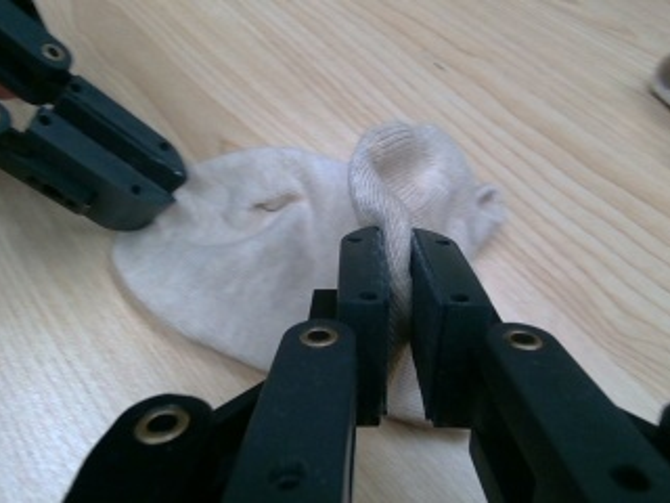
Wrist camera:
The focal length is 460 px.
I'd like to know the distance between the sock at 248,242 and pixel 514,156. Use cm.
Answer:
My estimate is 11.4 cm.
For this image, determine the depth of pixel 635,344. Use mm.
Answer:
Its depth is about 138 mm.
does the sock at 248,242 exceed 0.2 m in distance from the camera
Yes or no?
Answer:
no
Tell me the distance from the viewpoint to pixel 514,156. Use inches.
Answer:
Looks like 7.1 in.
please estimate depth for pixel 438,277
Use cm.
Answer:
The depth is 8.3 cm.
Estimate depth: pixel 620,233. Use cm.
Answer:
Its depth is about 16.2 cm.
